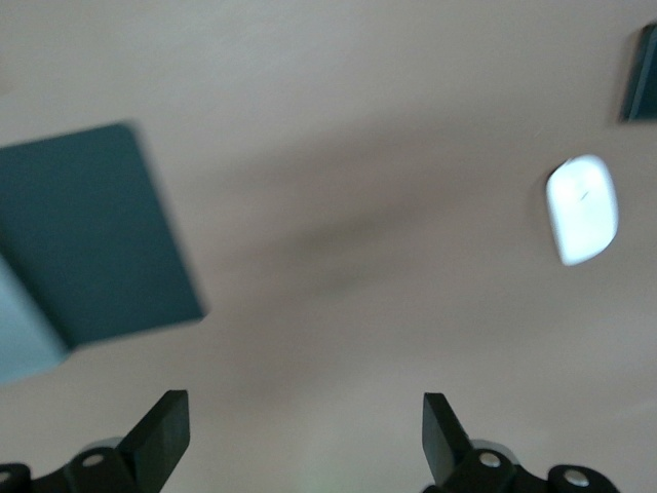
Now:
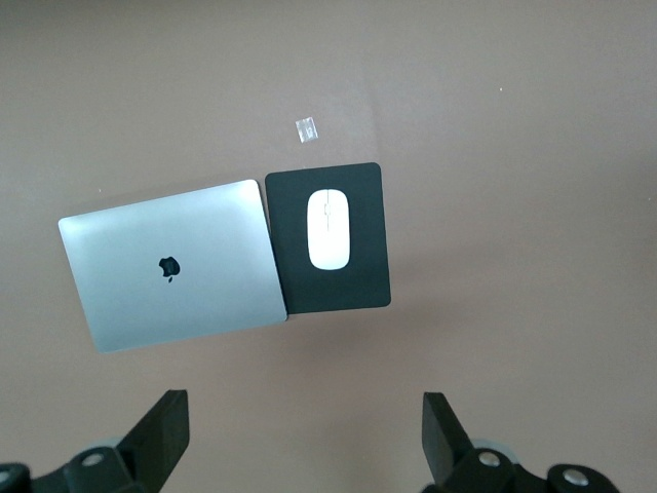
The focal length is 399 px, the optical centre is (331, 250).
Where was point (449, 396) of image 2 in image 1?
[311, 406]
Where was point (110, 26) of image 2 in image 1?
out of view
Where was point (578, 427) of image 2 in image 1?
[465, 410]
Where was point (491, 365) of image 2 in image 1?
[355, 365]
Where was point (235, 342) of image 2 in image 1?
[14, 393]
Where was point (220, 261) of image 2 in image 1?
out of view
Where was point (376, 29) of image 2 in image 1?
out of view
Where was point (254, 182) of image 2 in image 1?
out of view
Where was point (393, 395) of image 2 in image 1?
[243, 416]
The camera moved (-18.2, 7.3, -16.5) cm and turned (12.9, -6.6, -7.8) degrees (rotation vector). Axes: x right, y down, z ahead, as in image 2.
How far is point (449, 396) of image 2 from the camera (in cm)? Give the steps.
Same point in image 1: (311, 406)
Lens distortion: small
Corrected for the turn = (311, 406) rotated by (-12.9, 6.6, 7.8) degrees = (327, 519)
Disparity in y = 519 - 396 = 123 px
Pixels from centre = 519 - 250 = 269 px
Depth = (focal length * move down - pixels from centre * move ahead) / disparity = (399 * 7.3 - 269 * (-16.5)) / 123 = (2912.7 - (-4438.5)) / 123 = 7351.2 / 123 = 59.8 cm
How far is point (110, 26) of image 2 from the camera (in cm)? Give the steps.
Same point in image 1: out of view, so can't triangulate
Depth by eye: about 53.7 cm
